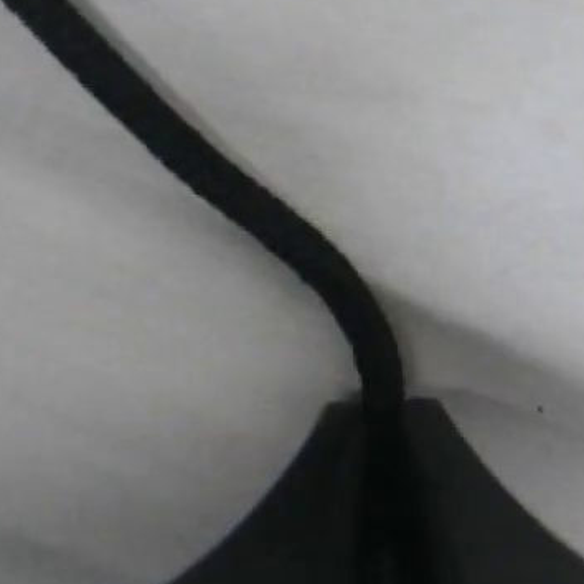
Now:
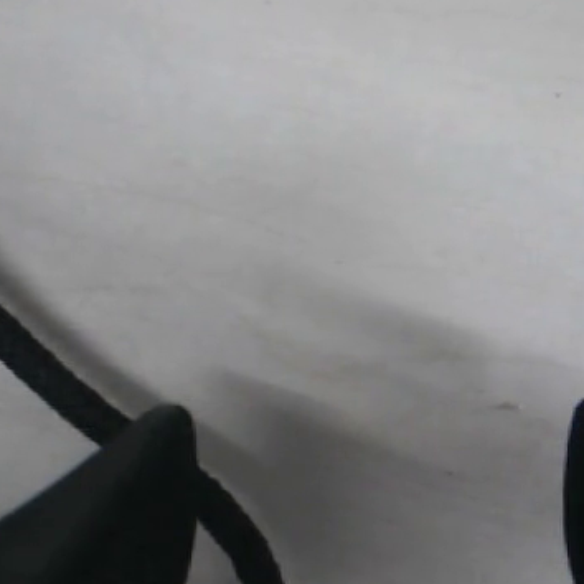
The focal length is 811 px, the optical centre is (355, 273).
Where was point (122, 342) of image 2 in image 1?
[434, 179]
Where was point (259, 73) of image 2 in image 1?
out of view
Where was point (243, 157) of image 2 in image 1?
out of view
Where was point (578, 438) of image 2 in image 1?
on the gripper
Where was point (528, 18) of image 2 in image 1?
out of view
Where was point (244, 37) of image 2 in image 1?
out of view
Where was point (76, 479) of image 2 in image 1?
on the gripper
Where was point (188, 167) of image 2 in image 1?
out of view
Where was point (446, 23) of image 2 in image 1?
out of view
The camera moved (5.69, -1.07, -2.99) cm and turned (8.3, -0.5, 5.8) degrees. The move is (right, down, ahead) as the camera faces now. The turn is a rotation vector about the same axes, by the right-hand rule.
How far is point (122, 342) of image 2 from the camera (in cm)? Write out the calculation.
Same point in image 1: (434, 179)
Lens distortion: small
With the camera's turn undone = (434, 179) rotated by (-8.3, 0.5, -5.8) degrees = (437, 289)
Disparity in x = 437 − 122 = 315 px
Pixels from centre = 437 − 355 = 82 px
Depth = (focal length × move right − pixels from centre × move ahead) ÷ disparity = (811 × 5.69 − 82 × (-2.99)) ÷ 315 = (4614.59 − (-245.18)) ÷ 315 = 4859.77 ÷ 315 = 15.4 cm
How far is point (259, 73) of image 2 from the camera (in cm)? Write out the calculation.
Same point in image 1: out of view, so can't triangulate
Depth by eye ≈ 15.3 cm
